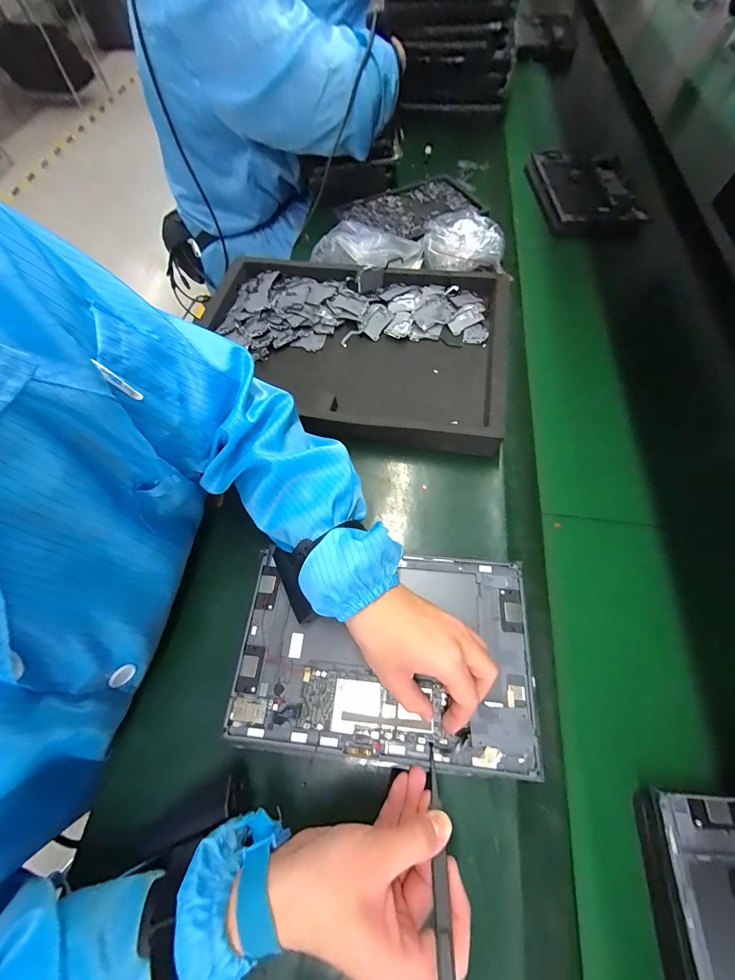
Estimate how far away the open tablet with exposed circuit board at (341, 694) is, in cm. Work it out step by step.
Opposite edges: (232, 682), (534, 680)
Actual size ≈ 27.1 cm
Size in the image = √((534 - 232)² + (682 - 680)²) = 302 px
Focal length ≈ 340 px
Depth = focal length × actual size / size in the image = 340 × 27.1 / 302 = 30.5 cm
